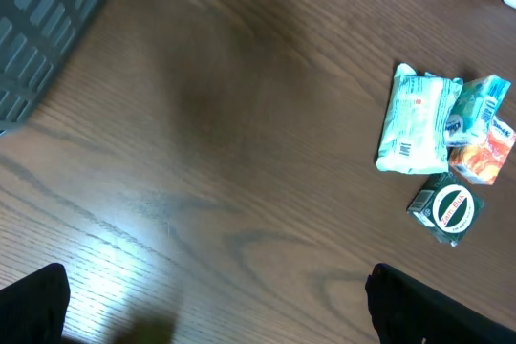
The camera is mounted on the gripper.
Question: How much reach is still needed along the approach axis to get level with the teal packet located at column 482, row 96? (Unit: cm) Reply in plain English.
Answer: Only counting the approach direction, the teal packet located at column 482, row 96 is forward of the fingertip plane by 26.3cm.

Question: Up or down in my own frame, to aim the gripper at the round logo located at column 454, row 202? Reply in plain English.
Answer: For pointing at the round logo located at column 454, row 202, the required vertical shift in the gripper frame is down.

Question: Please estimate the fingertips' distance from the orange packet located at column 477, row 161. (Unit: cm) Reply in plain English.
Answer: Measured from the fingertips, the orange packet located at column 477, row 161 is 40.1cm away.

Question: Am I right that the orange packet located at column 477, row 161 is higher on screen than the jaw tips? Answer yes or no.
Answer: Yes.

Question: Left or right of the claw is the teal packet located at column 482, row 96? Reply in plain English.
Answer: The side of the gripper that the teal packet located at column 482, row 96 is on is the right.

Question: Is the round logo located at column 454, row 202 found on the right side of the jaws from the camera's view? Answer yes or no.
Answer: yes

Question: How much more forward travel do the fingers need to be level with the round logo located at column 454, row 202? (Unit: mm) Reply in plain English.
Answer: The forward offset of the round logo located at column 454, row 202 from the gripper's fingertips along the gripper's pointing direction is 236mm.

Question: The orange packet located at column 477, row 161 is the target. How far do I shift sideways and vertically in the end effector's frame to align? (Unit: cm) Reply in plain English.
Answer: Aligning the claw with the orange packet located at column 477, row 161 in gripper coordinates takes 30.2cm right and 7.1cm down.

